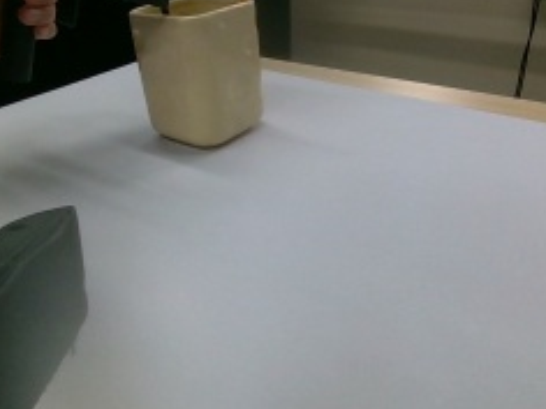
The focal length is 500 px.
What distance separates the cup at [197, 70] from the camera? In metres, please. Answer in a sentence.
The distance between the lens and the cup at [197, 70] is 0.385 metres.
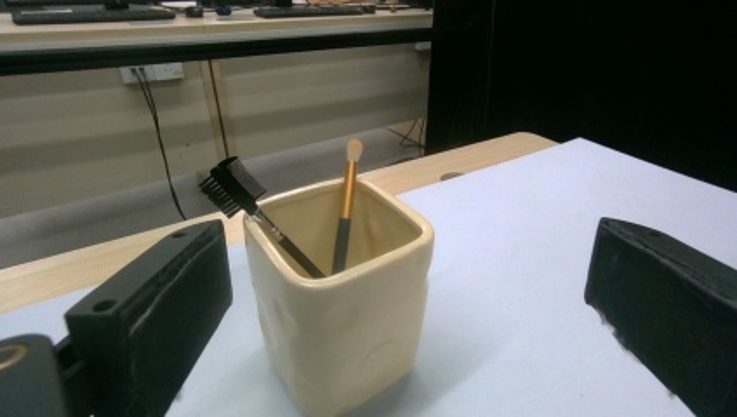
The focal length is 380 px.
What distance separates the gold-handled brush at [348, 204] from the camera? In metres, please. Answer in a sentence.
The distance between the lens and the gold-handled brush at [348, 204] is 0.230 metres.
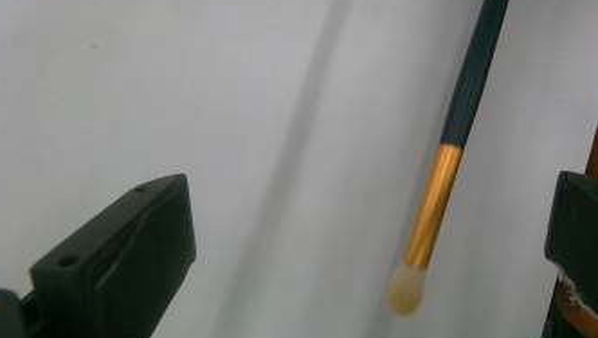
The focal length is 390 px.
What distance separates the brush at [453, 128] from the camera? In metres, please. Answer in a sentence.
The distance between the lens and the brush at [453, 128] is 0.111 metres.
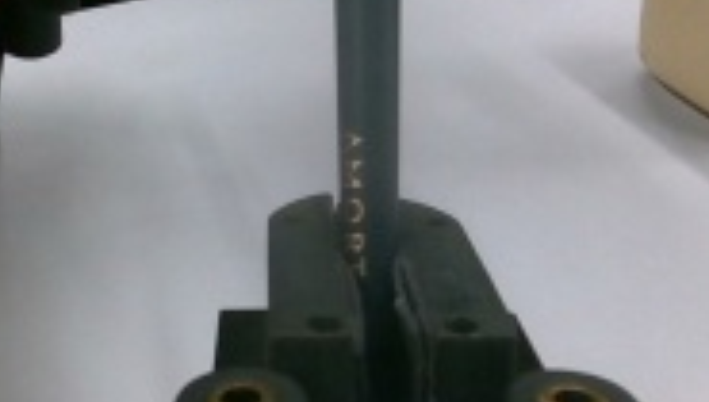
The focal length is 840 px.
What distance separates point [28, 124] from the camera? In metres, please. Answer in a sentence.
The distance between the lens and point [28, 124] is 0.425 metres.
